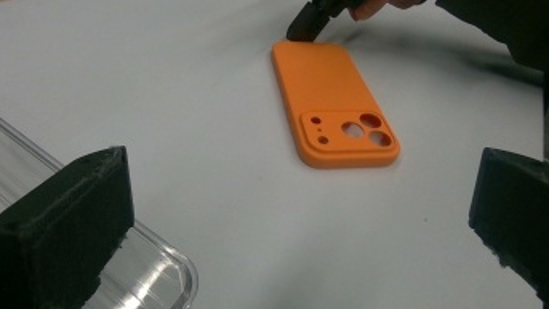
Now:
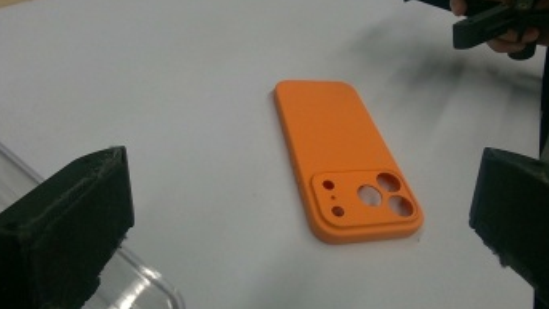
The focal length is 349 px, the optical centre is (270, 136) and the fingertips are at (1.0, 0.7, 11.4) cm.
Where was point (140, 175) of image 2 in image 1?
[144, 164]
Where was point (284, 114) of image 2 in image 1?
[279, 68]
